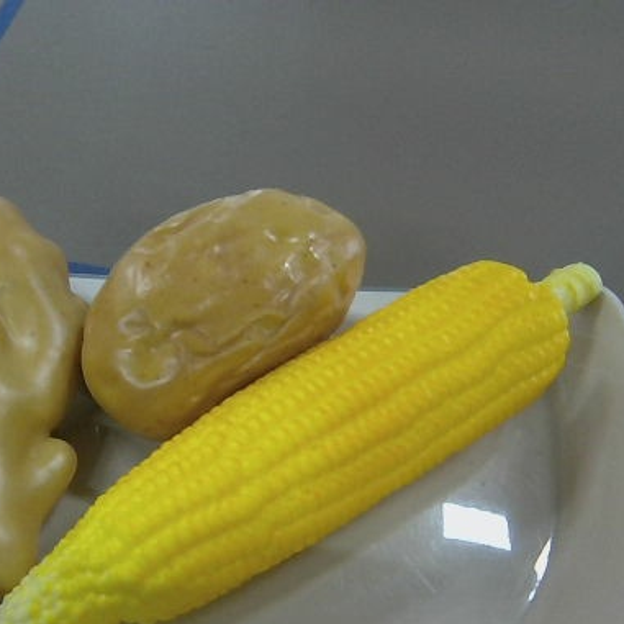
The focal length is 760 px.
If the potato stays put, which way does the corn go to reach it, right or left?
left
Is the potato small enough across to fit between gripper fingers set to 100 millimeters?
Yes.
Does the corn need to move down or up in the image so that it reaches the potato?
up
